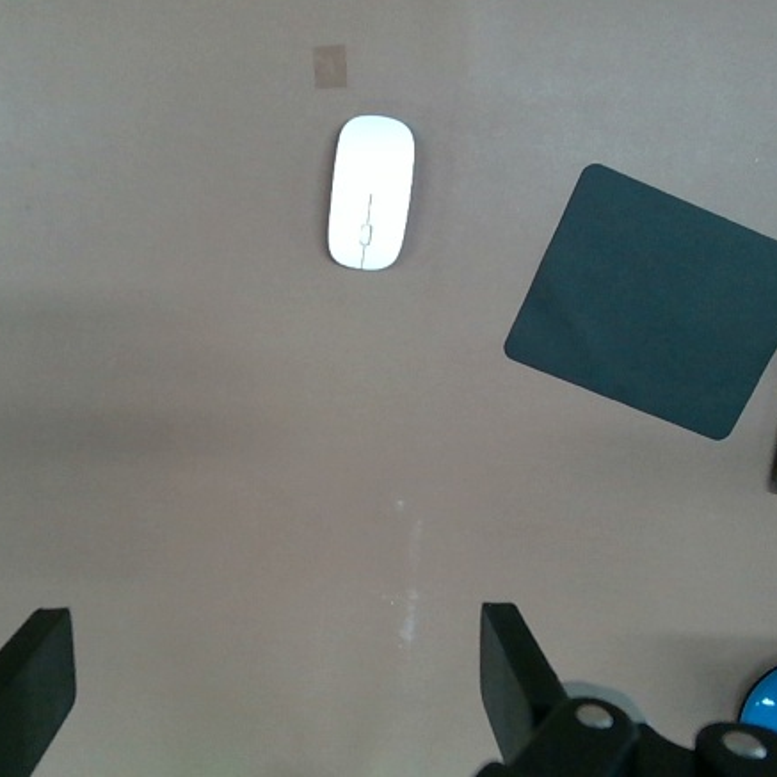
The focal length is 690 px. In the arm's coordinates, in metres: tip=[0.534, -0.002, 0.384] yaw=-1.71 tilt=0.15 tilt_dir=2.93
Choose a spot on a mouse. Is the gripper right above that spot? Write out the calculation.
Mouse: at (372, 191)
Going straight down, the gripper lands at: (315, 321)
Gap right in the image ≈ 0.044 m
Gap up in the image ≈ 0.098 m
Image right, in the arm's axes = (cos(yaw), sin(yaw)) = (cos(-1.71), sin(-1.71)) = (-0.139, -0.990)
Image up, in the arm's axes = (-sin(yaw), cos(yaw)) = (0.990, -0.139)
Move = gap right × image right + gap up × image up = 0.044 × (-0.139, -0.990) + 0.098 × (0.990, -0.139) = (0.091, -0.057) m
Goal = tip + move = (0.534, -0.002) + (0.091, -0.057) = (0.625, -0.059) m
Distance to move = √(0.091² + (-0.057)²) = 0.107 m
Lined up (within 0.02 m)? 0.107 ≥ 0.02, so no
